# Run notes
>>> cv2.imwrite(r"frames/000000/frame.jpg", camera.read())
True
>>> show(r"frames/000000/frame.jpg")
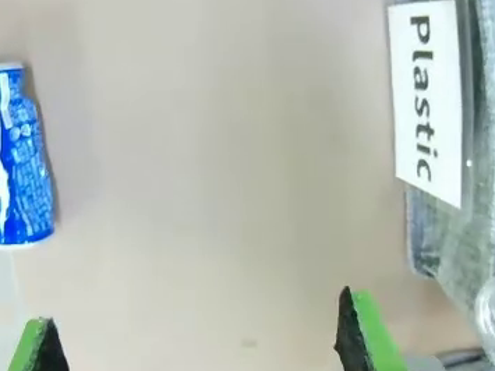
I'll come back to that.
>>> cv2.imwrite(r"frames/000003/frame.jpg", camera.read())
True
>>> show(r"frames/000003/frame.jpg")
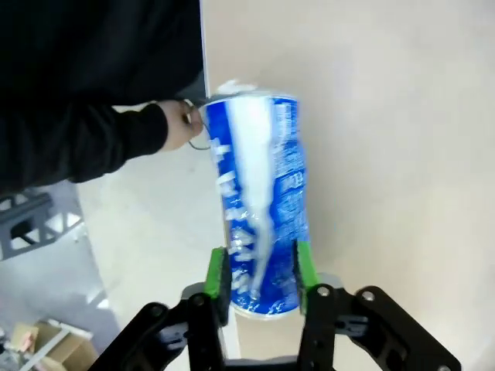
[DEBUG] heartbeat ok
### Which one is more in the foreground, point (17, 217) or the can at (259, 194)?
the can at (259, 194)

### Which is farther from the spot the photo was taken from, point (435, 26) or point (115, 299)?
point (115, 299)

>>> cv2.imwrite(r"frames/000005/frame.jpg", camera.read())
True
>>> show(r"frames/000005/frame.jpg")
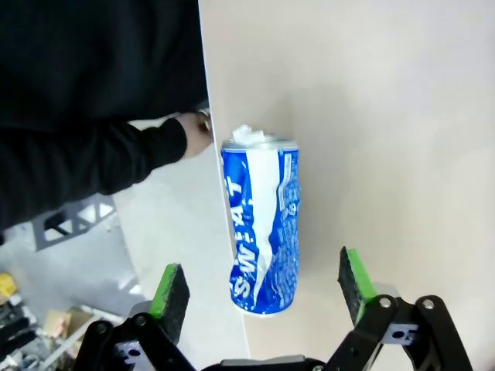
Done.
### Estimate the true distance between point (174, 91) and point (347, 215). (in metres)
0.233 m

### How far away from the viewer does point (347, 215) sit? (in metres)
0.200 m

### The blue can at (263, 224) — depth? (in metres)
0.169 m

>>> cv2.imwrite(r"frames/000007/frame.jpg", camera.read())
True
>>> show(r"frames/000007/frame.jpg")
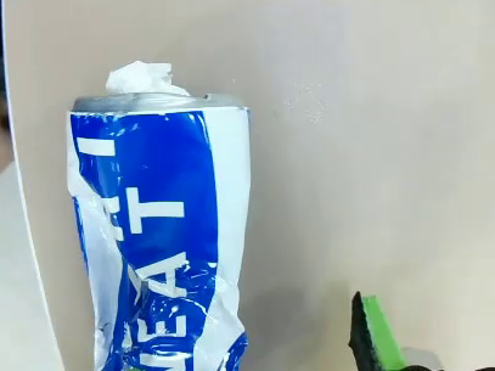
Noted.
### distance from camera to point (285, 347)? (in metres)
0.164 m

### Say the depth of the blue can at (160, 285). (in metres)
0.108 m

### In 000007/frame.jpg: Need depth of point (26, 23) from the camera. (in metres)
0.137 m

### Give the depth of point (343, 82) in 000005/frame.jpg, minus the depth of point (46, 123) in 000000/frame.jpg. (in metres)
-0.166 m

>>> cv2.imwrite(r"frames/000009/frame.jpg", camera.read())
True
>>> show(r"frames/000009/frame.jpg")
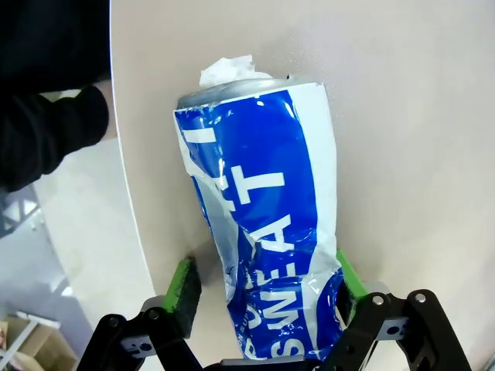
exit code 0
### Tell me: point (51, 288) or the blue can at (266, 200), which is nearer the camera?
the blue can at (266, 200)

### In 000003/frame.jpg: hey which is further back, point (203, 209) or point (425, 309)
point (203, 209)

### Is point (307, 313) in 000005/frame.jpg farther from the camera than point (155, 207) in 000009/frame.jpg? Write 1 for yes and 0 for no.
1

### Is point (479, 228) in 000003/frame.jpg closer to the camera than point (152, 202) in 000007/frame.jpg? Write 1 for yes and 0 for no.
0

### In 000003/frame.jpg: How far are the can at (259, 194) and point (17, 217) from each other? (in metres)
1.563 m

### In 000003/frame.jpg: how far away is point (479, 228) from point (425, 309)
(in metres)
0.078 m

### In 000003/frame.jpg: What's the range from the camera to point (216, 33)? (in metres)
0.163 m

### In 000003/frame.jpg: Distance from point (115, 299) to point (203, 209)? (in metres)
0.827 m

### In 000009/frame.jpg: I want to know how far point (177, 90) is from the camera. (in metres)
0.120 m

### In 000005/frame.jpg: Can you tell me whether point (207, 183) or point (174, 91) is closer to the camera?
point (174, 91)

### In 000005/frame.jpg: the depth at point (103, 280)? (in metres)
1.686 m

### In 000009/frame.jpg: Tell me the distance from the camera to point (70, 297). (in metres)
1.325 m

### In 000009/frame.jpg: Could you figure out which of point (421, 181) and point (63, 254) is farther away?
point (63, 254)

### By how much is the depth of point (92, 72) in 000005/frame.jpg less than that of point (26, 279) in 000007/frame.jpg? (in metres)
0.837 m

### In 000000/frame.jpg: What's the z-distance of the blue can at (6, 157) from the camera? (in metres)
0.304 m

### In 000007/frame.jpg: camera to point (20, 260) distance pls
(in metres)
1.034 m

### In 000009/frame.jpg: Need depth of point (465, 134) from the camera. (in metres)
0.118 m

